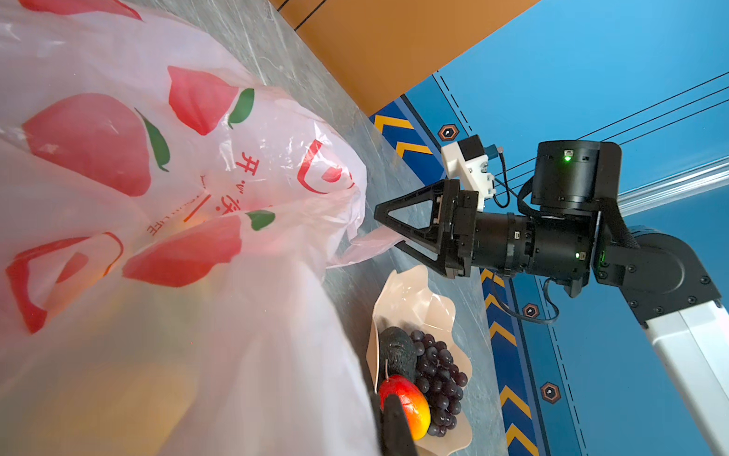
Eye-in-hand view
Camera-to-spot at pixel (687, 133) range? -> 64.8 cm
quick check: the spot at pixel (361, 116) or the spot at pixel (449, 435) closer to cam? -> the spot at pixel (449, 435)
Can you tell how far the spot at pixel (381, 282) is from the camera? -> 49.8 cm
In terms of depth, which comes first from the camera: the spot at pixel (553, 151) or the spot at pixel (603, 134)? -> the spot at pixel (553, 151)
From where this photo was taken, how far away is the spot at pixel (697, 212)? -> 71.2 cm
